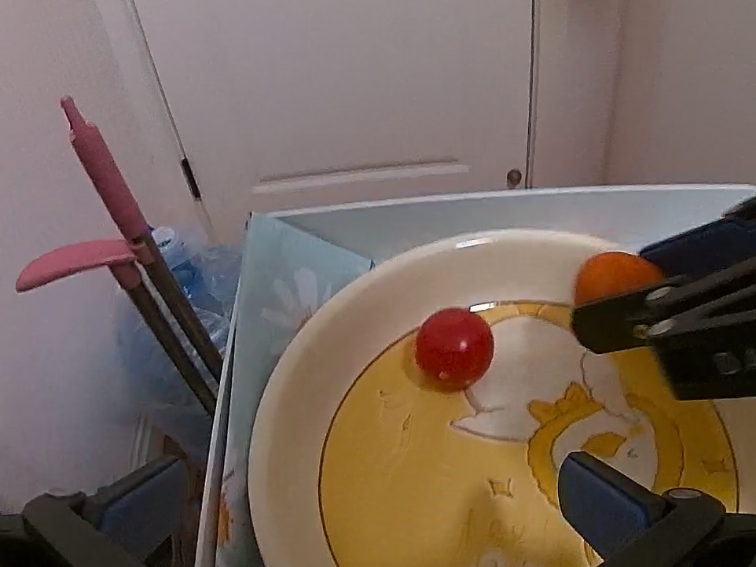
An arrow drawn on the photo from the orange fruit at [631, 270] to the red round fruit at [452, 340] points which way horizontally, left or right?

Left

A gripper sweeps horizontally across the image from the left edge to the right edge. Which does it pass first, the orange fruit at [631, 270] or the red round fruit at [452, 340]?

The red round fruit

